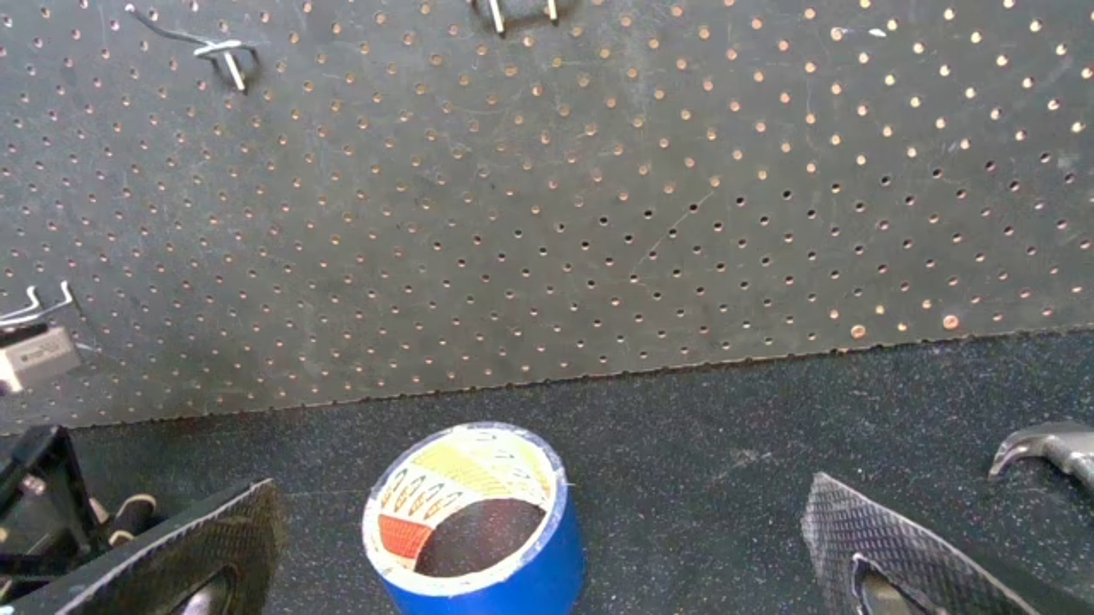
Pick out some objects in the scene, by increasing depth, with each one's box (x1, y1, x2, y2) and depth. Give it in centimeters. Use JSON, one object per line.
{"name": "metal claw hammer", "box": [990, 422, 1094, 495], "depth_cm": 24.1}
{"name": "metal pegboard hook", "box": [125, 3, 256, 92], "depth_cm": 30.9}
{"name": "black pegboard", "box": [0, 0, 1094, 430], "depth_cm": 33.4}

